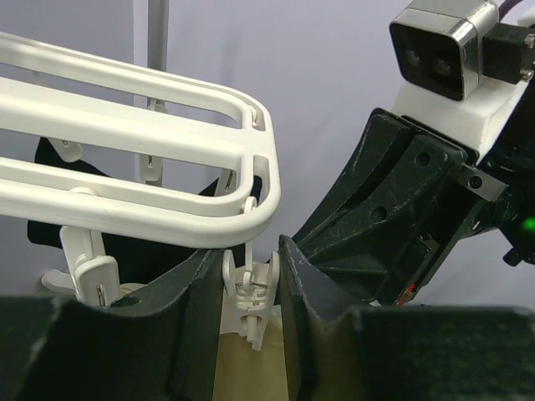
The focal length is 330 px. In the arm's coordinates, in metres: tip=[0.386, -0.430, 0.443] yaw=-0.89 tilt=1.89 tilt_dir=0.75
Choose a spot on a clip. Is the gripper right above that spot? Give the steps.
Clip: pixel (251, 302)
Going straight down, the gripper lands at: (253, 241)
Gap right in the picture ≈ 0.003 m
Gap up in the picture ≈ -0.012 m
Picture right, in the arm's axes = (cos(yaw), sin(yaw)) = (cos(-0.89), sin(-0.89)) = (0.629, -0.777)
Picture up, in the arm's axes = (-sin(yaw), cos(yaw)) = (0.777, 0.629)
Move = gap right × picture right + gap up × picture up = 0.003 × (0.629, -0.777) + (-0.012) × (0.777, 0.629) = (-0.007, -0.010) m
Goal = tip + move = (0.386, -0.430) + (-0.007, -0.010) = (0.379, -0.440) m
Distance to move = √((-0.007)² + (-0.010)²) = 0.012 m
Lined up (within 0.02 m)? 0.012 < 0.02, so yes
